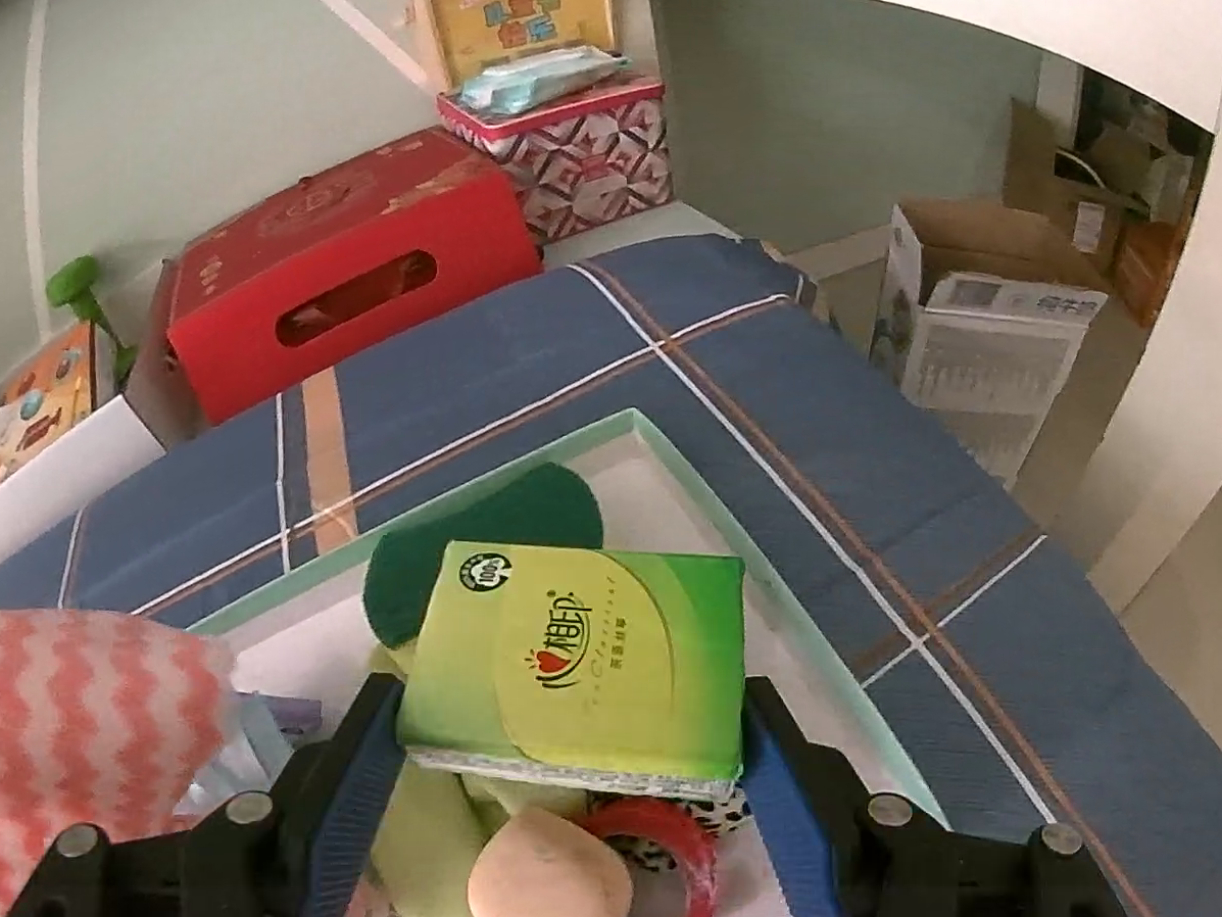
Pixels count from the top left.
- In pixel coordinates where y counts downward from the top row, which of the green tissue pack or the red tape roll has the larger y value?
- the red tape roll
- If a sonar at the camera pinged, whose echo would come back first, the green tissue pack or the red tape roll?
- the green tissue pack
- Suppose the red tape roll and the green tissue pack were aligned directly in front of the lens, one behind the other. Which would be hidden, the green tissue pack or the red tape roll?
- the red tape roll
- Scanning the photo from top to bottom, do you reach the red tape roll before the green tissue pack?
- no
